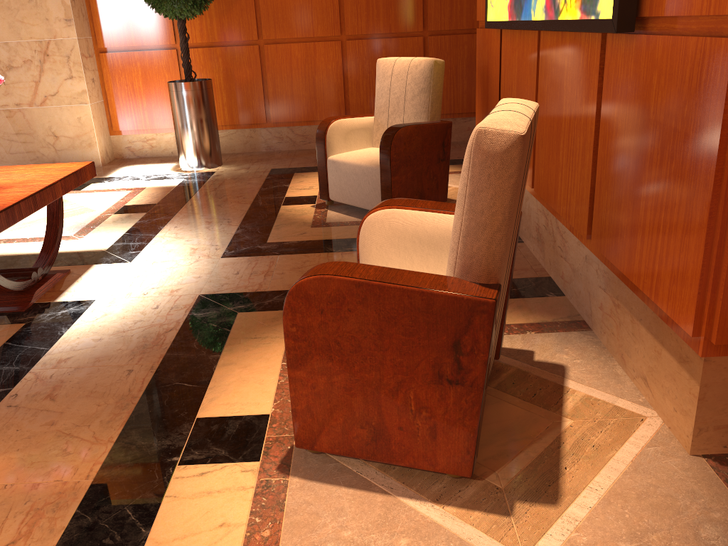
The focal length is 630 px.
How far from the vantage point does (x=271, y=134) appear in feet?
21.1

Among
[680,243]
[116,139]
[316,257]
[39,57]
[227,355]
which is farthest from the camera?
[116,139]

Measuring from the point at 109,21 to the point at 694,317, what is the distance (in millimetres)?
5957

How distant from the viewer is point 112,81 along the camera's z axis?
20.4 ft

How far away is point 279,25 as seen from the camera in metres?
6.06

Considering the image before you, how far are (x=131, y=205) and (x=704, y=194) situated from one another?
4053 millimetres

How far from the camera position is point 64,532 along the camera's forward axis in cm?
162

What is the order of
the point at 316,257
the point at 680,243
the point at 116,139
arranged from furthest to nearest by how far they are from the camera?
the point at 116,139, the point at 316,257, the point at 680,243

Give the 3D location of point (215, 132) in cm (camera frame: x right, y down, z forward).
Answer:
(-136, -106, 577)

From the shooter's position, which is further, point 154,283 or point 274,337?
point 154,283

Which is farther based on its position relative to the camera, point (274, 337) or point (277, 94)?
point (277, 94)

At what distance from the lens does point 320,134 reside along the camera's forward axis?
4249mm

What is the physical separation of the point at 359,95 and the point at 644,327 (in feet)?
15.5

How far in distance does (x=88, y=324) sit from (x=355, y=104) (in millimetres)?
4109

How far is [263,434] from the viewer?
6.45ft

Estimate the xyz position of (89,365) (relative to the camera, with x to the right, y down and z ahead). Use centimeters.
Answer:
(-106, 45, 244)

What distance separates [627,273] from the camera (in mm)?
2053

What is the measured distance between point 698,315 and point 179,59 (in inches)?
222

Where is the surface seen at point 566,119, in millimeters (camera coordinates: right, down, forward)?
(829, -523, 2572)

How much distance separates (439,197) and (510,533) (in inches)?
111

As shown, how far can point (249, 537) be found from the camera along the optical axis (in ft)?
5.16

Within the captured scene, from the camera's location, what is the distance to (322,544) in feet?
5.05

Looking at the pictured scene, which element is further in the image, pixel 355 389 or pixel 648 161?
pixel 648 161
